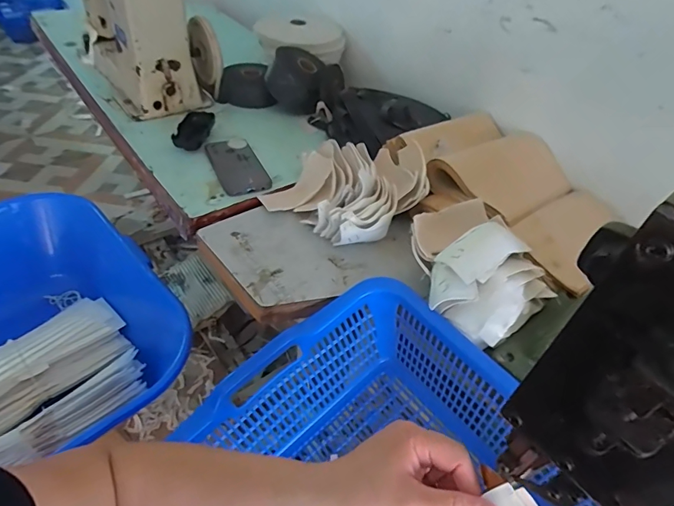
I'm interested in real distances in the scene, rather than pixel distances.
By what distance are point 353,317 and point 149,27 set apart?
601 millimetres

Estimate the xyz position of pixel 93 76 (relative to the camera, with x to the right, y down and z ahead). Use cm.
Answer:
(-52.6, -38.1, 93.5)

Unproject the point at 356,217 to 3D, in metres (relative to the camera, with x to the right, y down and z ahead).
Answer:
(0.026, -0.049, 0.596)

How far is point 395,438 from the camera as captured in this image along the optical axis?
30.4cm

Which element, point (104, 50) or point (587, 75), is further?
point (104, 50)

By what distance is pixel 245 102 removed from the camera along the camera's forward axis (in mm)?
915

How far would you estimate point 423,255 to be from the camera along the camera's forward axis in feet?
1.819

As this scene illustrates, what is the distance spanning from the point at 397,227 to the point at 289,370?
0.881 feet

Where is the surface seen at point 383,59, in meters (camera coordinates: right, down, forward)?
(0.106, -0.439, 0.979)

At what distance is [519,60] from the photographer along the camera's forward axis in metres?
0.737

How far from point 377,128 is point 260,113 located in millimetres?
263

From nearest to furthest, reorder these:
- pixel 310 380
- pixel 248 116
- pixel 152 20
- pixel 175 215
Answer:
1. pixel 310 380
2. pixel 175 215
3. pixel 152 20
4. pixel 248 116

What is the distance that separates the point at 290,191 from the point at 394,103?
294 millimetres

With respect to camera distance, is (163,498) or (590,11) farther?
(590,11)

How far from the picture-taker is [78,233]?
0.834 m

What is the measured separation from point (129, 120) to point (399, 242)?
56.3 cm

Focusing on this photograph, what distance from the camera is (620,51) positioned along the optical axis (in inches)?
24.61

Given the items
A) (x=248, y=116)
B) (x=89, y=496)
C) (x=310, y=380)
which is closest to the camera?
(x=89, y=496)

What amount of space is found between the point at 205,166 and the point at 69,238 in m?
0.345

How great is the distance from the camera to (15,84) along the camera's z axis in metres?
2.216

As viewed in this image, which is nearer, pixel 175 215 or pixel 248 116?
pixel 175 215

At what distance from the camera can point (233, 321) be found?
133.0cm

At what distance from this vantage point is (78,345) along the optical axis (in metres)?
0.720
